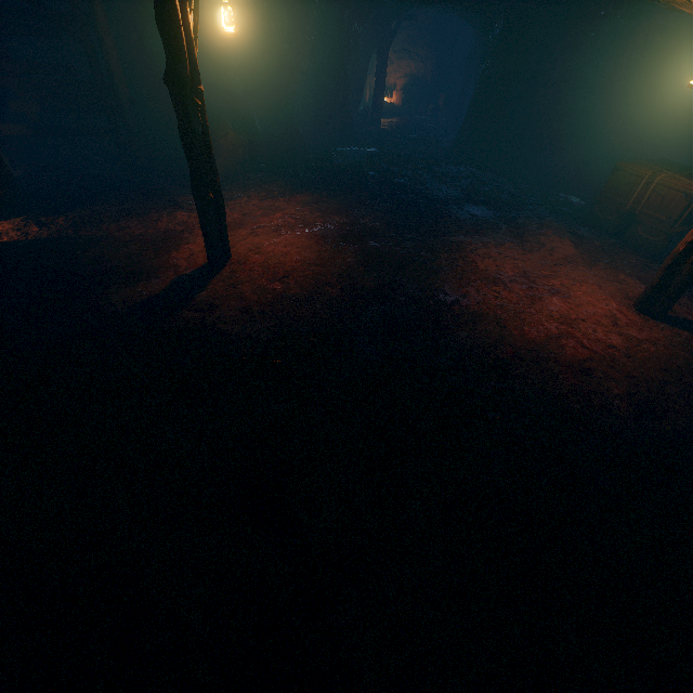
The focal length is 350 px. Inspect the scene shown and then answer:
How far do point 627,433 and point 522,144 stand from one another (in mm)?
11976

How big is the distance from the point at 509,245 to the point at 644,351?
386 centimetres

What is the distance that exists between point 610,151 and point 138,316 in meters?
14.9

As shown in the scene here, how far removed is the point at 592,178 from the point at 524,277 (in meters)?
7.34

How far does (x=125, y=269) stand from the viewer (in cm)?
684

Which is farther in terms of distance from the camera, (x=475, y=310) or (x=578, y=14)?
(x=578, y=14)

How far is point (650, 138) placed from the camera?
1119 centimetres

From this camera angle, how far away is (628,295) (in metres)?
7.60

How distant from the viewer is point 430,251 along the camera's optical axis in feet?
26.1

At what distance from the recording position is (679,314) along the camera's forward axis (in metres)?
7.16

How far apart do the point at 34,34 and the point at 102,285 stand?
7.01 m

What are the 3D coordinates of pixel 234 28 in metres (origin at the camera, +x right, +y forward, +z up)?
(-1.87, 5.78, 5.30)

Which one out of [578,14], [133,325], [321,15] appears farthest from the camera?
[321,15]

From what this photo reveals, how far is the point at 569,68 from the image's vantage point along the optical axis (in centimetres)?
1138

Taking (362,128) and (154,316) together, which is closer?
(154,316)

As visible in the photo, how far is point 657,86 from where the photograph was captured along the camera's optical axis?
422 inches

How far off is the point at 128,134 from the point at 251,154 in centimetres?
363

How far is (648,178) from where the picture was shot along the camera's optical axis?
8.55 m

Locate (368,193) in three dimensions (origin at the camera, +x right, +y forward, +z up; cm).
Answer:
(67, 1045, 462)

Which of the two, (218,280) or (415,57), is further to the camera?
(415,57)

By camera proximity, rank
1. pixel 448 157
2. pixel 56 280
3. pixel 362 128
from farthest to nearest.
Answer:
pixel 362 128, pixel 448 157, pixel 56 280

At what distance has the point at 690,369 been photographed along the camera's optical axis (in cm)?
591

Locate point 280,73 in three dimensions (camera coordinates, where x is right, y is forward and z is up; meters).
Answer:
(-2.21, 11.67, 9.21)
